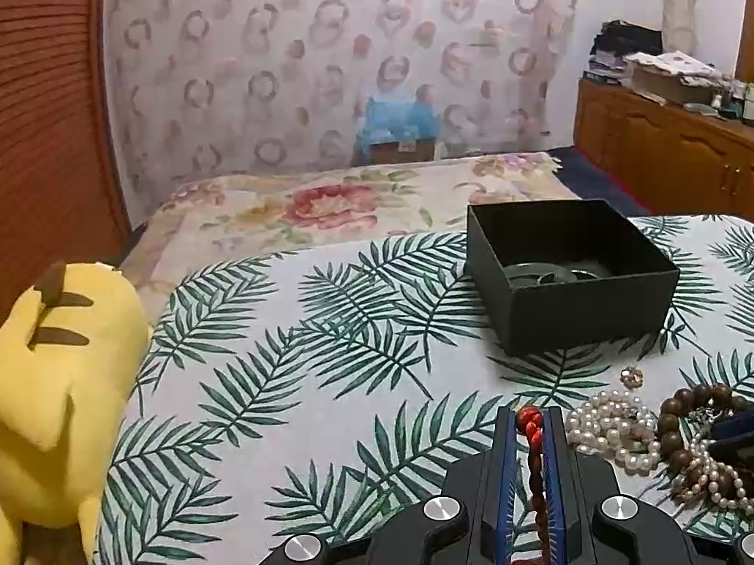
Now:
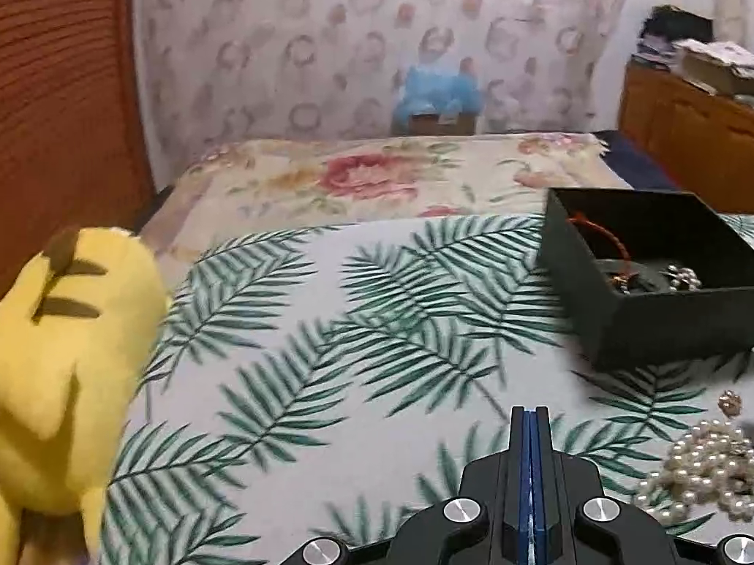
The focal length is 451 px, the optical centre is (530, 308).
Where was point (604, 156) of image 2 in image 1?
[557, 172]
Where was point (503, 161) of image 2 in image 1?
[459, 185]
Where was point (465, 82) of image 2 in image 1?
[422, 109]
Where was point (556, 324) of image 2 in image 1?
[477, 320]
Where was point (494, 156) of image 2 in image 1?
[450, 180]
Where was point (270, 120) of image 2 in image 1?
[236, 156]
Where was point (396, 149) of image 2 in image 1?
[356, 179]
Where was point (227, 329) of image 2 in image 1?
[204, 340]
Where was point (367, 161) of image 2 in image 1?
[329, 191]
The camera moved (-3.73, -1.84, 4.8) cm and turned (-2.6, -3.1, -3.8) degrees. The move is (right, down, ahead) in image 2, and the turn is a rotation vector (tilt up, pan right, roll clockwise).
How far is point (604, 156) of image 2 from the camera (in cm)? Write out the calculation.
Same point in image 1: (557, 172)
Lens distortion: too large to triangulate
Estimated depth ≈ 140.0 cm
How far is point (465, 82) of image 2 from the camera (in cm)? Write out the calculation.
Same point in image 1: (422, 109)
Lens distortion: too large to triangulate
Estimated depth ≈ 189.7 cm
